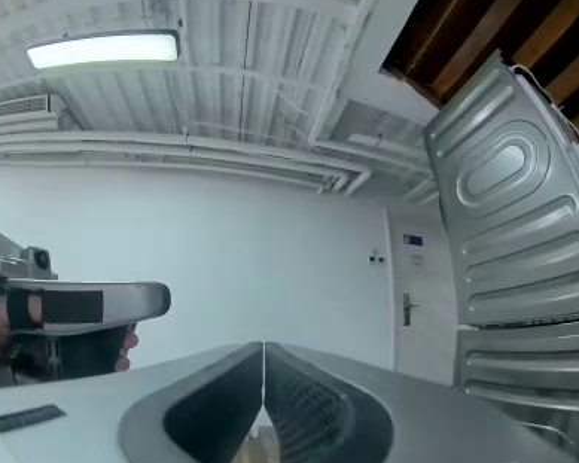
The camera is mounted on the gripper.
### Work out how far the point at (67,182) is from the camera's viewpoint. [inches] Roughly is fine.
70 in

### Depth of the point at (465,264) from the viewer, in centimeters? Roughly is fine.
65 cm

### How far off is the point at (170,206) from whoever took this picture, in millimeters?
1978 mm

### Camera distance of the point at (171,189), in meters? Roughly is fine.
2.04 m

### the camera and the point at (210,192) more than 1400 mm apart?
Yes

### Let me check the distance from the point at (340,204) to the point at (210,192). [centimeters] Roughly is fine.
136 cm

